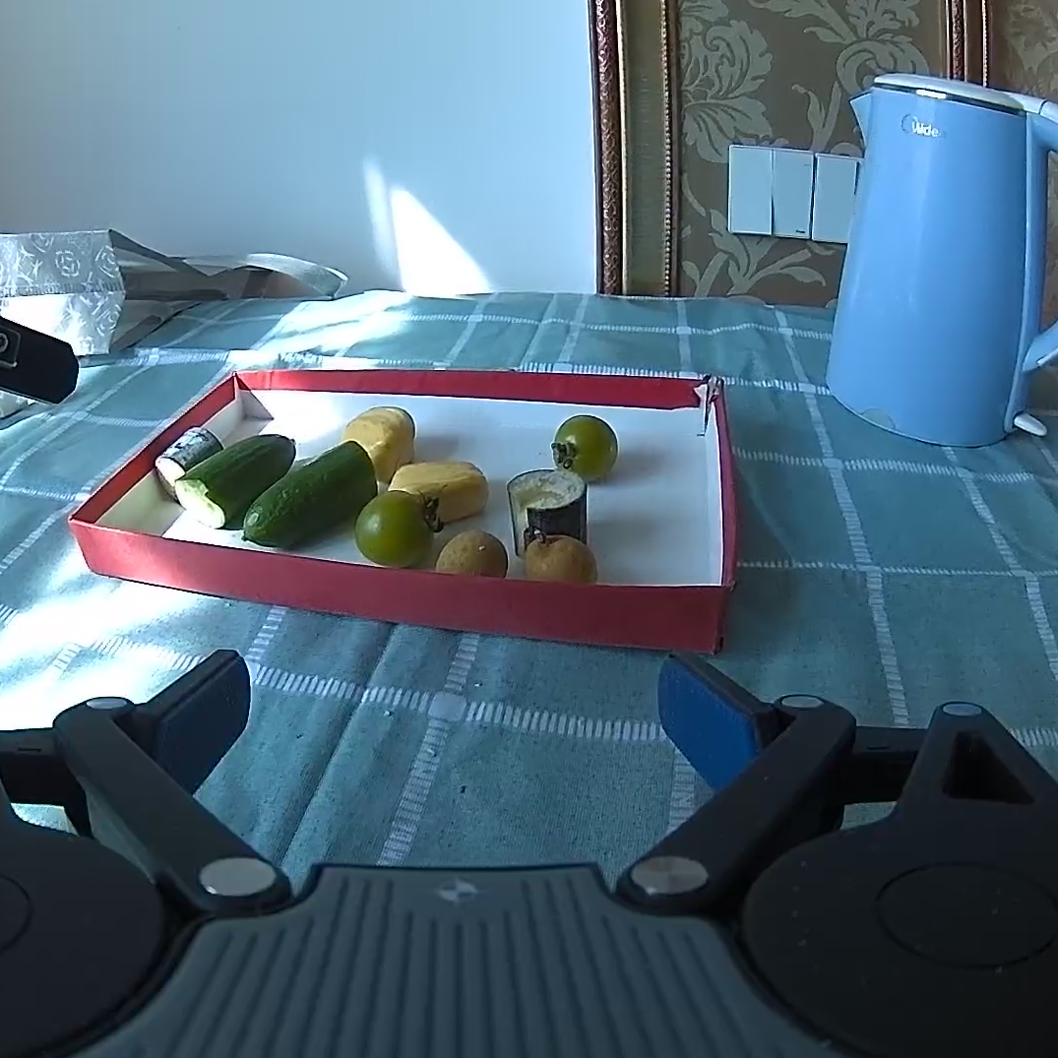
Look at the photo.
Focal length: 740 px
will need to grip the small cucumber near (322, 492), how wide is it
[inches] 1.4 in.
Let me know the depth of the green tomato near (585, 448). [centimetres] 37.5 cm.
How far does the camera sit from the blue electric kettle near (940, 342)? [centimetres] 38.5 cm.
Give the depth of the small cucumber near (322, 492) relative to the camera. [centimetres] 35.4 cm.
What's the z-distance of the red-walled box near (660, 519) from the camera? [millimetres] 357 mm.
